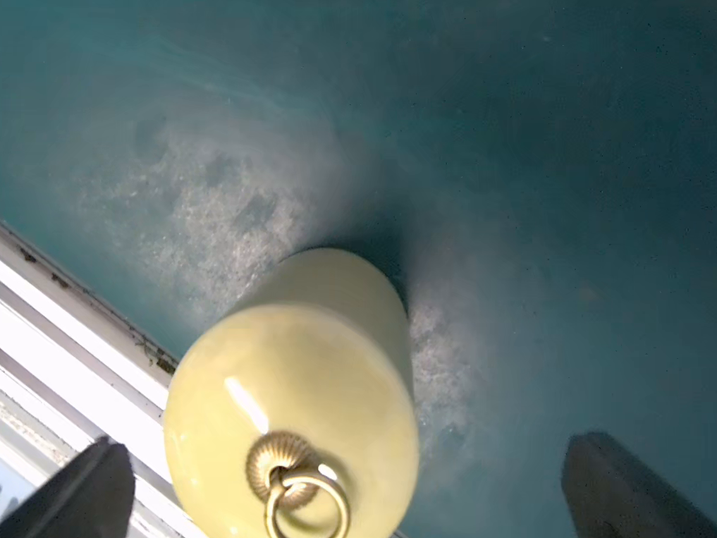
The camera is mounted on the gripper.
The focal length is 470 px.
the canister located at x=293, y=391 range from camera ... 14.0 centimetres
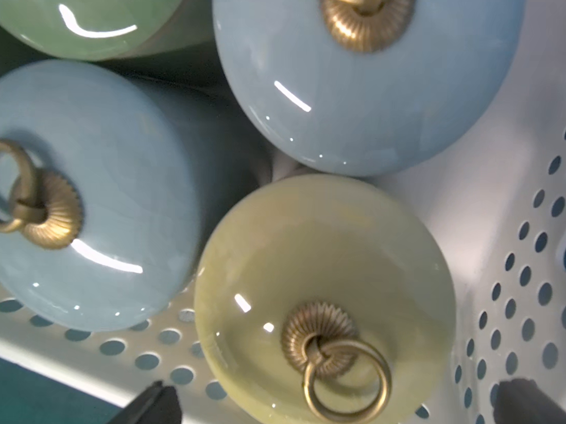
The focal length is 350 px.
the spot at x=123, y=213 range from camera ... 10.5 centimetres
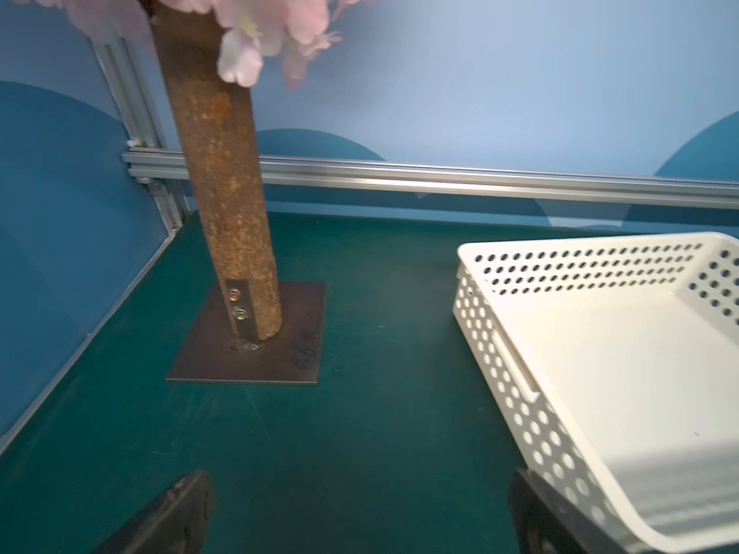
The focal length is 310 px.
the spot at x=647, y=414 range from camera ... 27.8 centimetres
